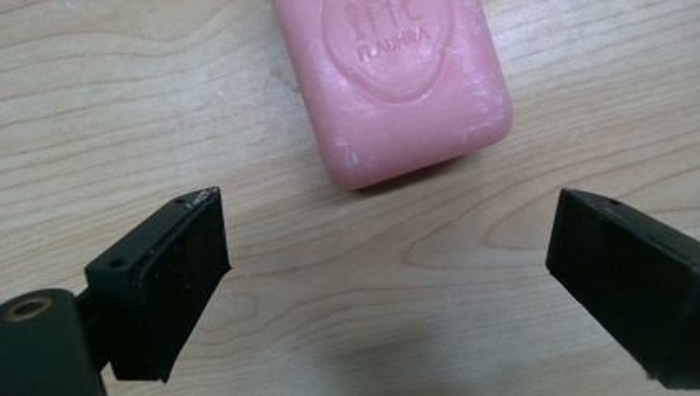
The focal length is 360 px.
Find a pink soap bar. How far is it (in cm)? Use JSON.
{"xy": [397, 68], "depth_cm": 8.9}
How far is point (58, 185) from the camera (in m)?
0.126
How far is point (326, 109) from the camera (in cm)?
9.1
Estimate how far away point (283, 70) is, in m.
0.120
